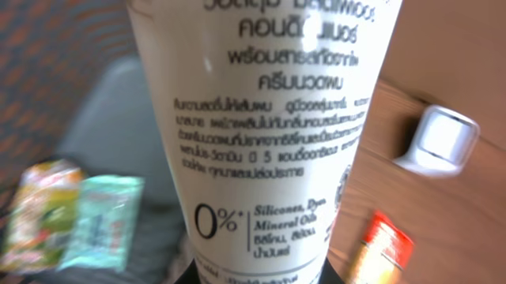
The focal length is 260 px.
nearest pick (the teal wipes pack, the tube): tube
the teal wipes pack size along longest axis (mm): 134
